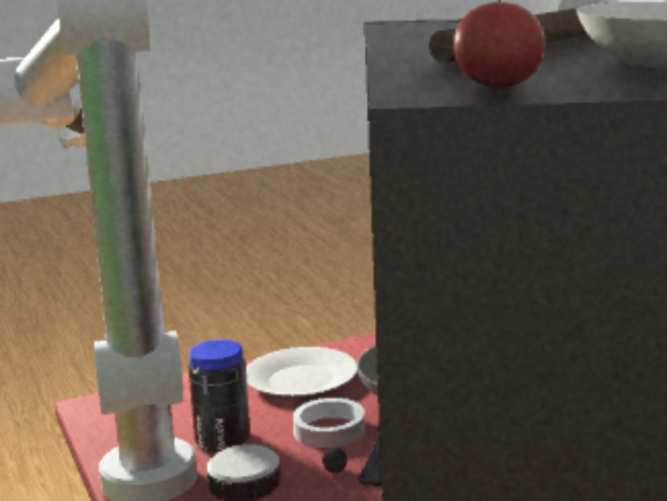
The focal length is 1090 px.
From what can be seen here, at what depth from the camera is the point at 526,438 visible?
0.733 metres

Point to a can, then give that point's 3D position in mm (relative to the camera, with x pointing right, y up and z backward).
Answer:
(243, 473), at (-103, -259, -1305)

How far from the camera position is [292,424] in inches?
58.67

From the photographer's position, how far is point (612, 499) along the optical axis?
2.452ft

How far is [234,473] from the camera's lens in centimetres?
130.6

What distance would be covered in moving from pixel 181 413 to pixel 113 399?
10.55 inches

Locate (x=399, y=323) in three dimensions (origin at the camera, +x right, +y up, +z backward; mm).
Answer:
(43, -47, -709)

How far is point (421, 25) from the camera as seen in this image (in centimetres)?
106.9

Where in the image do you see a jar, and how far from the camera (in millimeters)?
[218,395], 1401 millimeters

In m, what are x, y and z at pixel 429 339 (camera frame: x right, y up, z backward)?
(0.063, -0.058, -0.712)

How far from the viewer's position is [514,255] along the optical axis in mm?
693

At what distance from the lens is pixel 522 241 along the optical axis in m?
0.689

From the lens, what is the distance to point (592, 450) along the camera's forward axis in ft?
2.413
